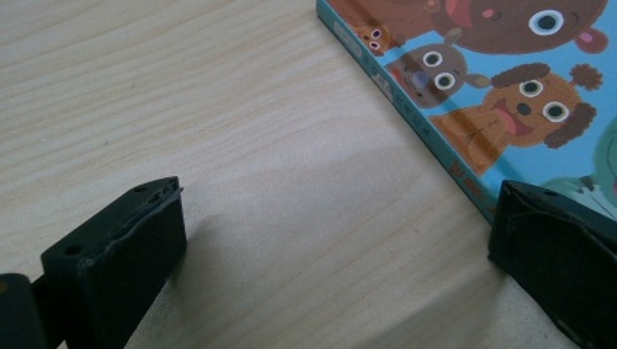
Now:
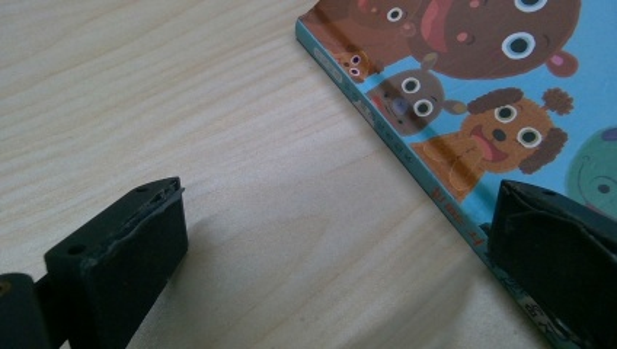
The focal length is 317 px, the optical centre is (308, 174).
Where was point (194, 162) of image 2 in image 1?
[308, 96]
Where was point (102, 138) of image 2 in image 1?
[227, 75]
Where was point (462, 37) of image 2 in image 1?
moved
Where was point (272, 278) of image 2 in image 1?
[387, 197]
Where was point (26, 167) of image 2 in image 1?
[168, 97]
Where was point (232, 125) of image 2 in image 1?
[340, 67]
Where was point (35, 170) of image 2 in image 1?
[175, 99]
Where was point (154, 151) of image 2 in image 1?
[273, 87]
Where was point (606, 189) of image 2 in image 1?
out of view
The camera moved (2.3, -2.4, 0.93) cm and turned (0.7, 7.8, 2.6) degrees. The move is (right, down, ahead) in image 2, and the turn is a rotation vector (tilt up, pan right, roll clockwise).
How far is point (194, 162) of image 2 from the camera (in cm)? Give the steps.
Match in image 1: (308, 96)
Lens distortion: small
With the camera's turn undone = (308, 96) rotated by (-0.7, -7.8, -2.6) degrees = (261, 100)
Parallax in x = 261 - 194 = 67 px
Pixels from centre = 261 - 308 = -47 px
Depth = (focal length × move right - pixels from centre × move ahead) / parallax = (317 × 2.3 - (-47) × 0.93) / 67 = (729.1 - (-43.71)) / 67 = 772.81 / 67 = 11.5 cm
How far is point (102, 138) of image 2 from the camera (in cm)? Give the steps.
Match in image 1: (227, 75)
Lens distortion: small
With the camera's turn undone = (227, 75) rotated by (-0.7, -7.8, -2.6) degrees = (175, 80)
Parallax in x = 175 - 102 = 73 px
Pixels from centre = 175 - 308 = -133 px
Depth = (focal length × move right - pixels from centre × move ahead) / parallax = (317 × 2.3 - (-133) × 0.93) / 73 = (729.1 - (-123.69)) / 73 = 852.79 / 73 = 11.7 cm
